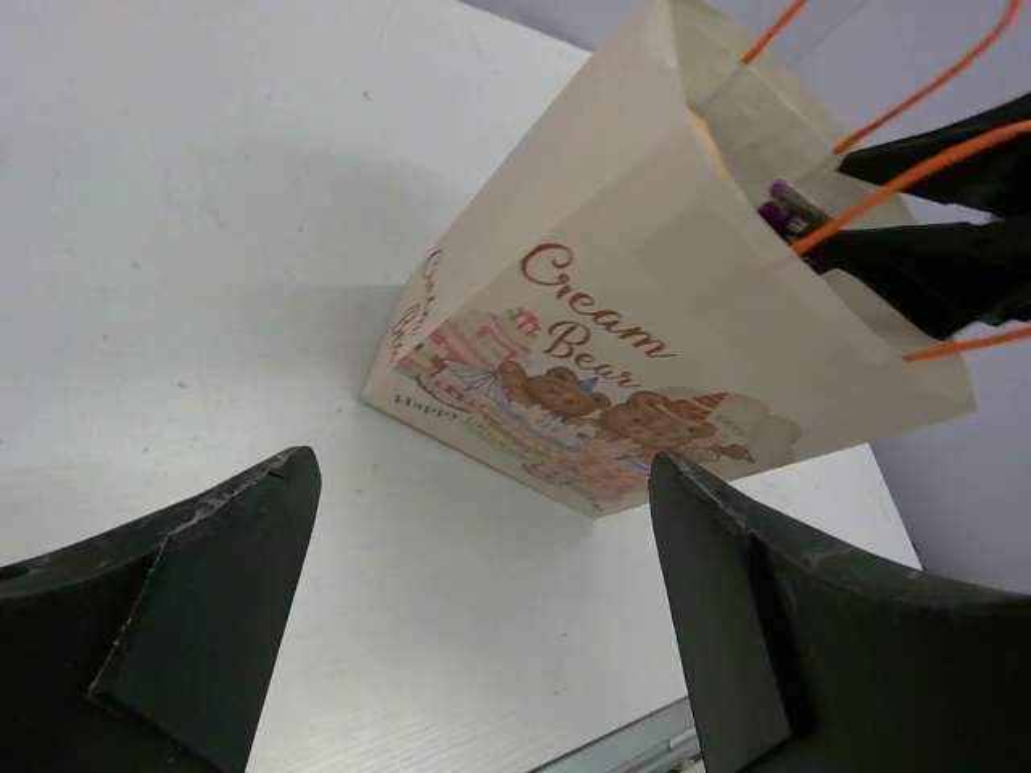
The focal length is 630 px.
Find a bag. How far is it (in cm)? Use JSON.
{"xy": [609, 314], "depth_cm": 29.7}
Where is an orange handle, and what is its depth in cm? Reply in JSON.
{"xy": [843, 218], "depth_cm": 28.6}
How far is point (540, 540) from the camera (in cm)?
45.9
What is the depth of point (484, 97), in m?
0.624
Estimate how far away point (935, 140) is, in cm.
30.0
